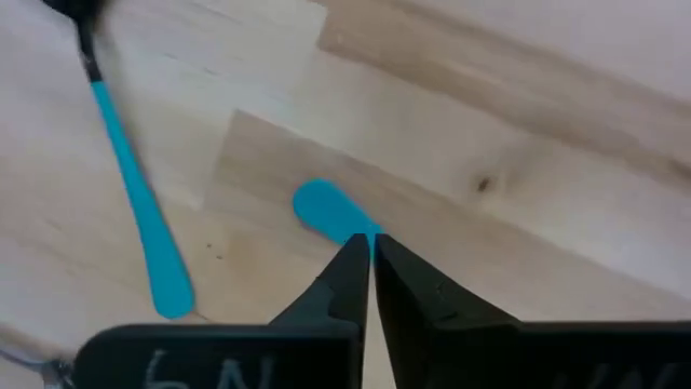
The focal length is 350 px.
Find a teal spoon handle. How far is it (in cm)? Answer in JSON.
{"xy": [328, 209], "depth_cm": 13.2}
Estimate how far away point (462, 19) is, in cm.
11.4
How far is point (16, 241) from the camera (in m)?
0.15
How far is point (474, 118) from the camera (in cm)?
12.0
